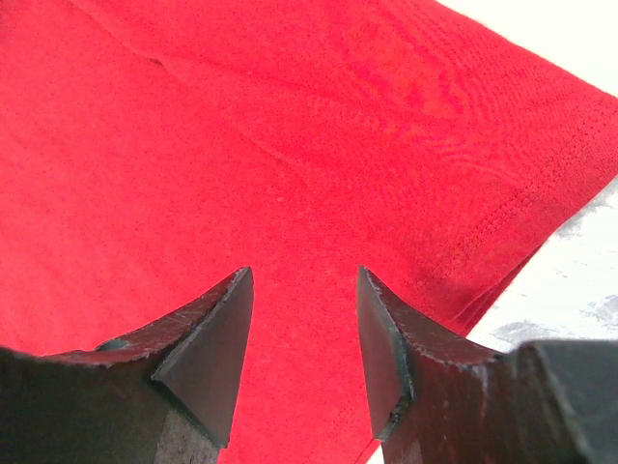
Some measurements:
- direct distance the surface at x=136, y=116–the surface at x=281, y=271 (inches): 5
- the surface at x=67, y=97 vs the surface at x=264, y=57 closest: surface at x=264, y=57
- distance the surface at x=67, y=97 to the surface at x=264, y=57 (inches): 6
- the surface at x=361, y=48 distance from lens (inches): 8
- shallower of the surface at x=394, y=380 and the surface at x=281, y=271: surface at x=394, y=380
